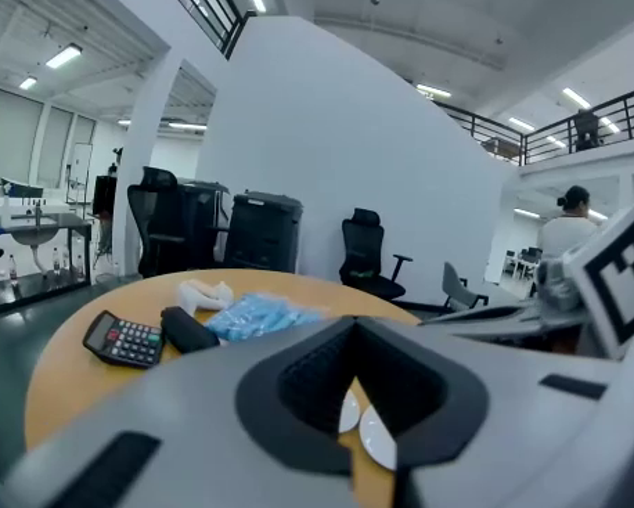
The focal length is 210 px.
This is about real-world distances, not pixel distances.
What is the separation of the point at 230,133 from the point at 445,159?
2.616 metres

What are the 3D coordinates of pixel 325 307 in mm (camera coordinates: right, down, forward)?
(28, 182, 710)

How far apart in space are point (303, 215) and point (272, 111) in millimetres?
1287

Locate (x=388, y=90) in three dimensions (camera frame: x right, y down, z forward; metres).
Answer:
(0.783, -1.910, 1.874)

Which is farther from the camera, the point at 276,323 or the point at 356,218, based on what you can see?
the point at 356,218

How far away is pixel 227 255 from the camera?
5.849 ft

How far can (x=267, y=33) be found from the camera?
73.33 inches

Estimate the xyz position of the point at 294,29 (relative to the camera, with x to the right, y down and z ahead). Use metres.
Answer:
(-0.458, -2.866, 1.809)

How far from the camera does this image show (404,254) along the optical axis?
2268 mm

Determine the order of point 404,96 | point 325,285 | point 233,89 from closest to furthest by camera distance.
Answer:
point 325,285 → point 404,96 → point 233,89

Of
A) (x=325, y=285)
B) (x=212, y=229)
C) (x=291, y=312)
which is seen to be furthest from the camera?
(x=212, y=229)

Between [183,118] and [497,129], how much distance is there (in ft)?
21.478

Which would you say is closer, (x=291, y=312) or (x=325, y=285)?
(x=291, y=312)

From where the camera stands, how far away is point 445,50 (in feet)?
8.529

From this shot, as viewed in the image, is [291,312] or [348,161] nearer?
[291,312]

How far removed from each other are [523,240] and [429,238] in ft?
16.067

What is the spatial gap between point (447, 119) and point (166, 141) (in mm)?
5492

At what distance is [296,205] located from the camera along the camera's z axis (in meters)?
1.798

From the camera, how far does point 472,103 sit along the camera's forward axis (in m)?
3.349

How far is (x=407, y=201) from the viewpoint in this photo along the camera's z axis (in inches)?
84.29

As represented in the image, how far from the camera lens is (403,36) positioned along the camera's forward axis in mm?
2731

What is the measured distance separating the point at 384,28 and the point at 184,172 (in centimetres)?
534.3

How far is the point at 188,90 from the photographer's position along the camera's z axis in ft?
7.919
